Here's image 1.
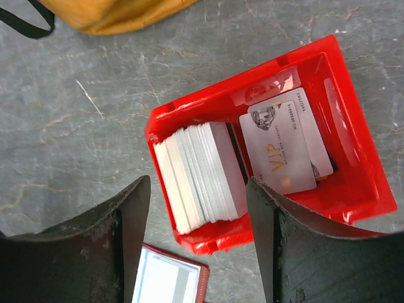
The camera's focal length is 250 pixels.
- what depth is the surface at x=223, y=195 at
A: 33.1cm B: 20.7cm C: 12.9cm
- B
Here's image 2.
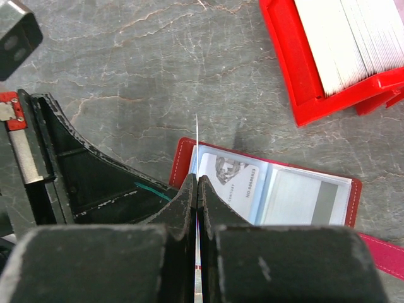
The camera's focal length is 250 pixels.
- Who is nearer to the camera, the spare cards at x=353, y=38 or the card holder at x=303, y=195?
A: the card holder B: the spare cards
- B
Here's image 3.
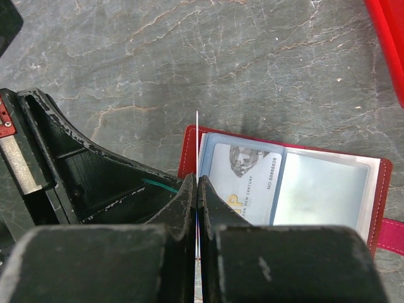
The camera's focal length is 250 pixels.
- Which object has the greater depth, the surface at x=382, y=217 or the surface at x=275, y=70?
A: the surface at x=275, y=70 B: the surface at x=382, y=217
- A
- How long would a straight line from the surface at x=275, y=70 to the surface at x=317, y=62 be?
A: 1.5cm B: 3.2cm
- B
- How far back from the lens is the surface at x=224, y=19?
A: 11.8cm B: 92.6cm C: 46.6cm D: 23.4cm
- D
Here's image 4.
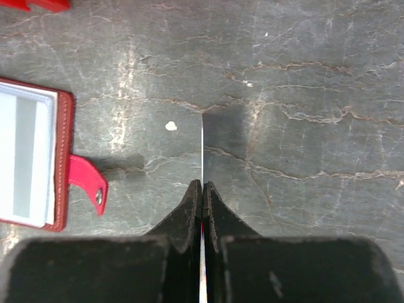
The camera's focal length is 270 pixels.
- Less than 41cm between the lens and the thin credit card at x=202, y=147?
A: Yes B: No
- A
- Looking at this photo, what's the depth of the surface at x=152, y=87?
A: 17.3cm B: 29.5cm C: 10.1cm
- A
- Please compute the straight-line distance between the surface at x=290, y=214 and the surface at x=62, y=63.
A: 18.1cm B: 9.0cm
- A
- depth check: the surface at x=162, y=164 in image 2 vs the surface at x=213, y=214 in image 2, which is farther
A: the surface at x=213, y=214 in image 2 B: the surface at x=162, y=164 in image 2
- B
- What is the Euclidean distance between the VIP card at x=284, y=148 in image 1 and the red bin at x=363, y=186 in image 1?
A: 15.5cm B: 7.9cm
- B
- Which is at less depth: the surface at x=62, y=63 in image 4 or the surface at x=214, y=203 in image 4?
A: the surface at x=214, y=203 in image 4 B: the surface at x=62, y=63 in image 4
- A
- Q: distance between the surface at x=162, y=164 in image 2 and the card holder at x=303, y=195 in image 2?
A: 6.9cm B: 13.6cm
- B
